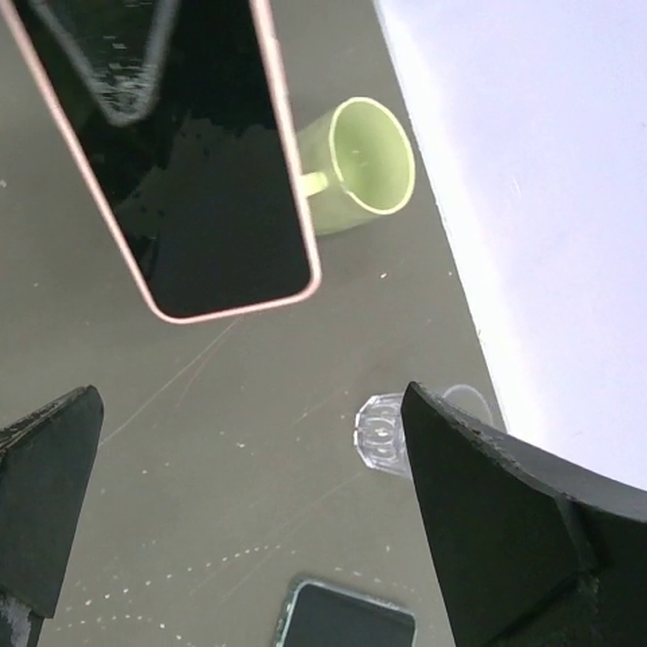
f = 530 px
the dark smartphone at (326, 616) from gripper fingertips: 34.1 cm.
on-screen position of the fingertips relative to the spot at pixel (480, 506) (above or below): Above.
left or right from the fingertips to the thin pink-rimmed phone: Left.
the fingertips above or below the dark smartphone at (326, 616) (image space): Above.
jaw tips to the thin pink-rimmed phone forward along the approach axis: 8.0 cm.
